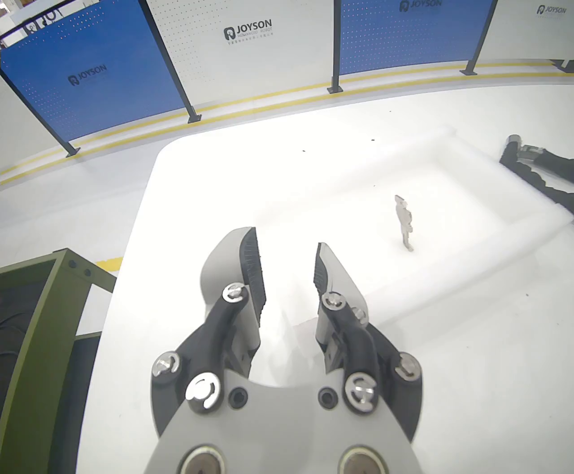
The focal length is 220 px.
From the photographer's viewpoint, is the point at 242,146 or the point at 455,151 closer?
the point at 455,151

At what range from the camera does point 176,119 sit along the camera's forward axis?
6.698ft

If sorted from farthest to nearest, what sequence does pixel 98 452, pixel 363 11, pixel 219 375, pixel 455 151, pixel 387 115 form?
pixel 363 11
pixel 387 115
pixel 455 151
pixel 98 452
pixel 219 375

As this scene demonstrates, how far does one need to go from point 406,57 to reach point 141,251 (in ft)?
8.664

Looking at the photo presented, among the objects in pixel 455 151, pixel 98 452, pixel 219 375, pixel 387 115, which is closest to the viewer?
pixel 219 375

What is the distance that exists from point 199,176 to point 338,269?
267 mm

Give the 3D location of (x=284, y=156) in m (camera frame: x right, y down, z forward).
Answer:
(0.005, -0.124, 0.303)

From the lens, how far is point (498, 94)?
1.103ft

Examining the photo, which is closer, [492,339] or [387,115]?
[492,339]

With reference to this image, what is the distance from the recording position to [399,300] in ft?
0.458

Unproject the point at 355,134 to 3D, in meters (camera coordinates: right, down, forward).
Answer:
(0.111, -0.163, 0.313)

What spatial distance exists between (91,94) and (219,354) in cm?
276.9

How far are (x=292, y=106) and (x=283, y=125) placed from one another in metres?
1.847

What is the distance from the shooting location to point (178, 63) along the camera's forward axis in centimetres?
171.3

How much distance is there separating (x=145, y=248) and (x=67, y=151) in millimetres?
2954

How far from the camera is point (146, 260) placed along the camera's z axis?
0.723ft

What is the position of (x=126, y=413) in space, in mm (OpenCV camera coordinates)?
(-117, 127, 150)

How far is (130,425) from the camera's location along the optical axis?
14.5cm

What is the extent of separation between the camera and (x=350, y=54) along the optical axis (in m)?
1.783

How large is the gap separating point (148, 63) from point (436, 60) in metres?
2.527

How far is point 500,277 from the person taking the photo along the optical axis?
6.92 inches

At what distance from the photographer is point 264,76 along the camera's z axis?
1.889m

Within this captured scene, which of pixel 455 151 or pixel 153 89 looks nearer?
pixel 455 151
